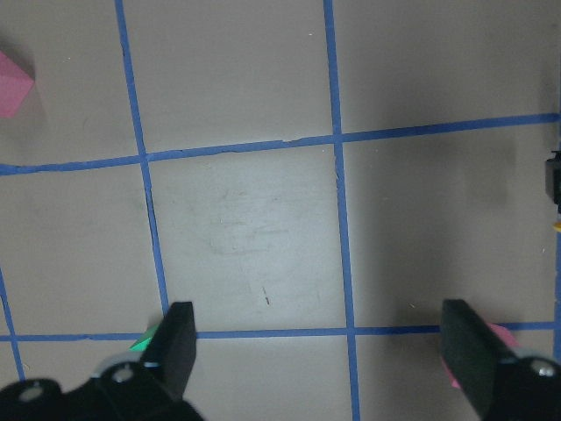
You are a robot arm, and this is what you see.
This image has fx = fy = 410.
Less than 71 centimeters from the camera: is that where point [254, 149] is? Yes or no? yes
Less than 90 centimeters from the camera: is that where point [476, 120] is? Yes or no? yes
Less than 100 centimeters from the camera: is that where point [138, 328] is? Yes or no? yes
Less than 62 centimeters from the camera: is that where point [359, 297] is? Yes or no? yes
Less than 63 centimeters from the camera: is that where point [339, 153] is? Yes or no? yes
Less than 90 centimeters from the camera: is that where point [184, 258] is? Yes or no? yes
